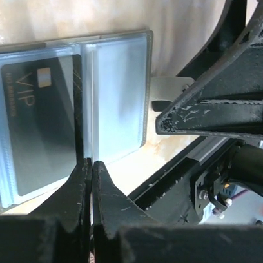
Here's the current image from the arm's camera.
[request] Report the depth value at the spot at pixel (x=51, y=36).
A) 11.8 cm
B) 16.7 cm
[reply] B) 16.7 cm
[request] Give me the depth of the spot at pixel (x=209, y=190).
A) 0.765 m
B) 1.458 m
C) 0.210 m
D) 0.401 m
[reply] D) 0.401 m
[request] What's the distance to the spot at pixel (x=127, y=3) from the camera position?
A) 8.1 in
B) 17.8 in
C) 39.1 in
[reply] A) 8.1 in
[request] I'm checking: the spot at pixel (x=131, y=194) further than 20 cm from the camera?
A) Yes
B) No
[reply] A) Yes
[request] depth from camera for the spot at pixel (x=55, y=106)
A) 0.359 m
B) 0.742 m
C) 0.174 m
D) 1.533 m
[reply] C) 0.174 m
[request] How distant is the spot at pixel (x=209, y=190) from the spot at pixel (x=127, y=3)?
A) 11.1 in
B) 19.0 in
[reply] A) 11.1 in
